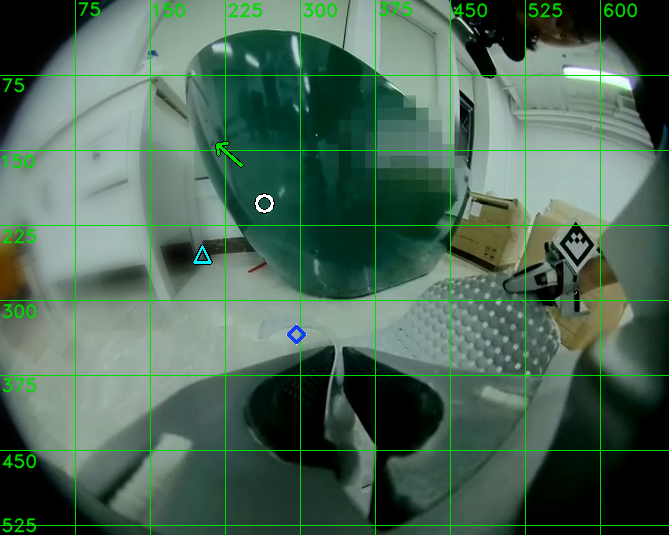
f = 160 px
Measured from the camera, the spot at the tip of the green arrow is 217 mm away.
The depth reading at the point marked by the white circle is 302 mm.
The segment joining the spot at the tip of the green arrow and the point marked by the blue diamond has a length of 466 mm.
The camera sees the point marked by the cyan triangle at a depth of 743 mm.
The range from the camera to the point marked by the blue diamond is 383 mm.
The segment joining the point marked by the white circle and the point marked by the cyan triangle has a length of 759 mm.
